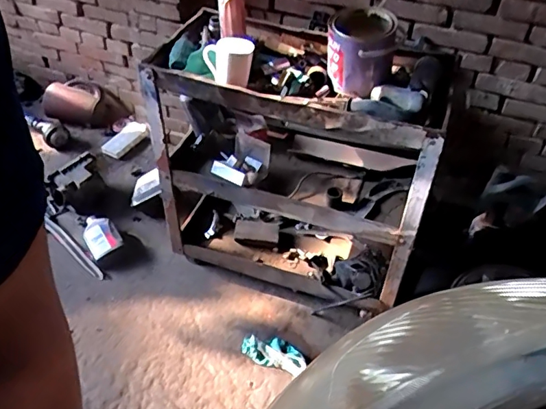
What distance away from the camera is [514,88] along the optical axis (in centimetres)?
157.1

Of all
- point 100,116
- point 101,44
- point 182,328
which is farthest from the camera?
point 100,116

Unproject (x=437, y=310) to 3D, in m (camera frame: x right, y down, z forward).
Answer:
(0.148, 0.095, 0.445)

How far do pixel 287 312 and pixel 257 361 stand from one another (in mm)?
205

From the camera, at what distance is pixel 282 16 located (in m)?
1.64

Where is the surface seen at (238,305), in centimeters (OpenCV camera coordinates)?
(-11.4, 33.3, 163.4)

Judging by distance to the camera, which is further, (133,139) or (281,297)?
(133,139)

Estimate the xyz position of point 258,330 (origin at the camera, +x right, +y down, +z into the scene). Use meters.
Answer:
(-0.045, 0.404, 1.583)

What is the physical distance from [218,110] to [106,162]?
29.61 inches

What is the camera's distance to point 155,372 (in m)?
1.45

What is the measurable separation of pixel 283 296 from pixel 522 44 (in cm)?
106.0

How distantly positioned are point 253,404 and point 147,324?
0.43 metres

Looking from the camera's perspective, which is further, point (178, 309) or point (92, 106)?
point (92, 106)

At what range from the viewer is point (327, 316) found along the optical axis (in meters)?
1.63

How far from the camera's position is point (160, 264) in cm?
173.1

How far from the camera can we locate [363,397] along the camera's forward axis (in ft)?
1.22

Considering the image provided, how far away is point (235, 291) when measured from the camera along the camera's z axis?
1.65 metres

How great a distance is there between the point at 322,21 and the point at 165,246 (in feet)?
3.06

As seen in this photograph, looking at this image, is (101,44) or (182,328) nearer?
(182,328)

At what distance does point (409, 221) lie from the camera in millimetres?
1229

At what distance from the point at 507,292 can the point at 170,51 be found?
3.586ft

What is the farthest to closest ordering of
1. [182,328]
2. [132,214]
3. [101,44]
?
[101,44], [132,214], [182,328]

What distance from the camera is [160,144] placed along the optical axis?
132.5 cm
